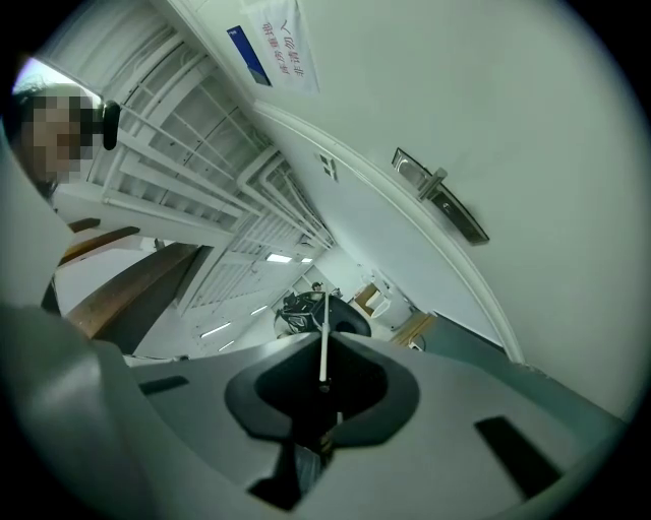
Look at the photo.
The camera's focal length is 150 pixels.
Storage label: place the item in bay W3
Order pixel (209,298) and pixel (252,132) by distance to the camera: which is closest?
pixel (252,132)
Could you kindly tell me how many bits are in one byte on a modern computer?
Eight bits
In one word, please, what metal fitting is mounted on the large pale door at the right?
Handle
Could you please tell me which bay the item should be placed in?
The item should be placed in bay W3.
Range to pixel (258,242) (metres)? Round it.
roughly 2.6 m
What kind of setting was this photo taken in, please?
Indoors, in a white-walled room
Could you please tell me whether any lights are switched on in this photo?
Yes, several are on.
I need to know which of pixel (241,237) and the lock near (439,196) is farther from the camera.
pixel (241,237)
